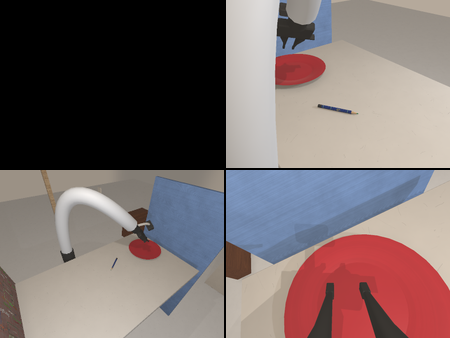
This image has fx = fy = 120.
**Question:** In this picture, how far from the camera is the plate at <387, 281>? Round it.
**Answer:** approx. 7 inches

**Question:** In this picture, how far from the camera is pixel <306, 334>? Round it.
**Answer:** approx. 7 inches

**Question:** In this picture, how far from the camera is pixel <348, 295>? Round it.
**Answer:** approx. 7 inches

